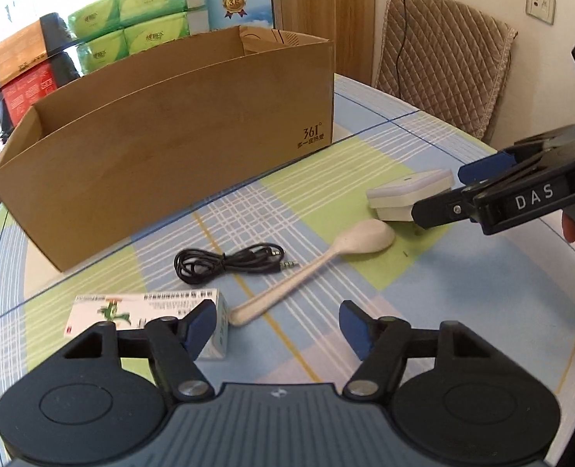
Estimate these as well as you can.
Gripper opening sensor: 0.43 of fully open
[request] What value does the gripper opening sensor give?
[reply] The gripper opening sensor reads 0.43 of fully open.
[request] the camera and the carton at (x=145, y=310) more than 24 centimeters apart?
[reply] No
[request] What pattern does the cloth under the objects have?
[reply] Multicoloured stripes and checks.
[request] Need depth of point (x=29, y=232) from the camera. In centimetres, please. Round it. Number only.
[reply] 18
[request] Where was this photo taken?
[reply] It looks like an indoor room, at a table with a cloth over it.
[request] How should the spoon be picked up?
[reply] Grip it gently by the handle.
